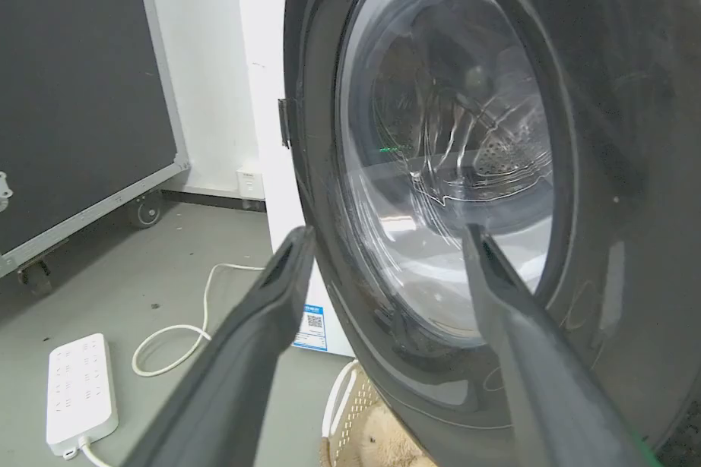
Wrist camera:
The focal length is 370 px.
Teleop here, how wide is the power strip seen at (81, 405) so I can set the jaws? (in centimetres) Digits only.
10.9
